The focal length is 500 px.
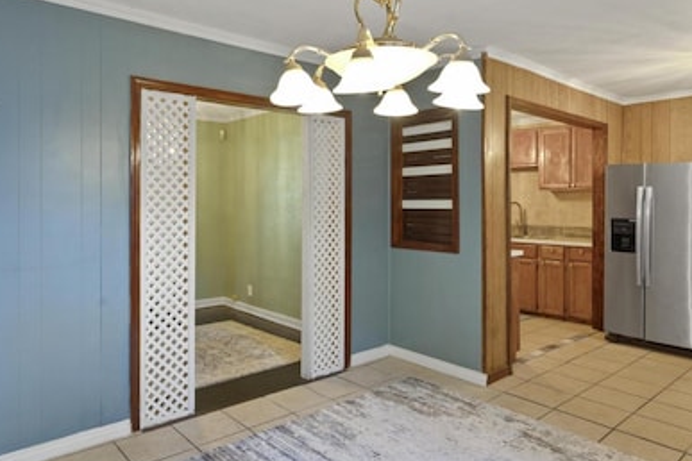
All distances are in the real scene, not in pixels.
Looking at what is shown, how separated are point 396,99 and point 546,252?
4.64 metres

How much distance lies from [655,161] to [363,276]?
3.77 meters

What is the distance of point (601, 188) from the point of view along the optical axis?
226 inches

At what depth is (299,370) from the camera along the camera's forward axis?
4.33 m

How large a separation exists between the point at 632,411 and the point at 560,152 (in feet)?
11.3

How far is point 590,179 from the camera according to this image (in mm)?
6079

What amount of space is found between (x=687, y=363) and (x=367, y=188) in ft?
10.6

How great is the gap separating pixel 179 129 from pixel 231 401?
1.97 m

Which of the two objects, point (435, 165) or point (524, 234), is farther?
point (524, 234)

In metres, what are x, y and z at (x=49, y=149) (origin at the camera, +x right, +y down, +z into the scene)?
(-1.69, -0.46, 2.65)

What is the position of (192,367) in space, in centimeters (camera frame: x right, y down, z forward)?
(-105, 91, 335)

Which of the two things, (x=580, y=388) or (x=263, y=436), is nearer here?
(x=263, y=436)

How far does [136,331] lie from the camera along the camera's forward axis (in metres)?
3.06

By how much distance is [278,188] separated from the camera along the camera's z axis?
5.88m

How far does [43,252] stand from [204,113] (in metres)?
3.82

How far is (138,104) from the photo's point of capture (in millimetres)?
2960

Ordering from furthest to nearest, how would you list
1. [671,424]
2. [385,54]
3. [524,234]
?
[524,234]
[671,424]
[385,54]

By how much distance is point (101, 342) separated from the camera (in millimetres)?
2948

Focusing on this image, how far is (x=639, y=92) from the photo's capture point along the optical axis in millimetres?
5546

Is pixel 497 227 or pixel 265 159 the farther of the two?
pixel 265 159

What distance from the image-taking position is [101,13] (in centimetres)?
278

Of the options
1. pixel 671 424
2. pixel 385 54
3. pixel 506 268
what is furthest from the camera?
pixel 506 268

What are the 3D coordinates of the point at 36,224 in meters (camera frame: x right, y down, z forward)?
(-1.73, -0.04, 2.64)
